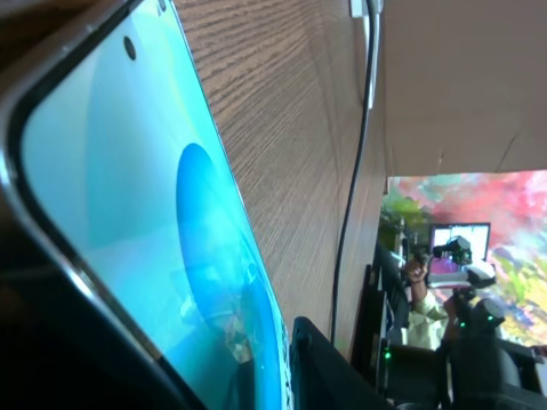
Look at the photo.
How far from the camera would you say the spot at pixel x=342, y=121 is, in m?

Roughly 0.325 meters.

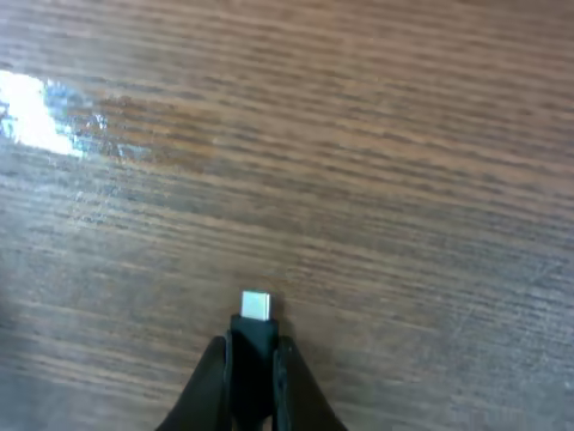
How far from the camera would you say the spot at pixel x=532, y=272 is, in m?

Roughly 0.104 meters.

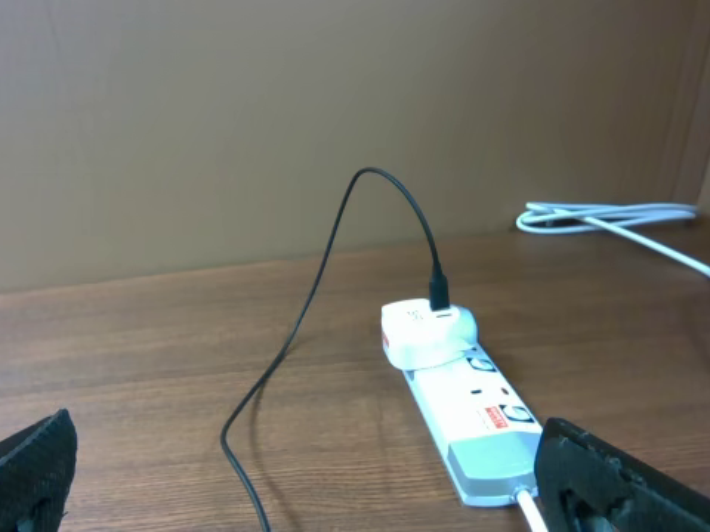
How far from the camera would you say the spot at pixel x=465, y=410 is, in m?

Roughly 0.328 meters.

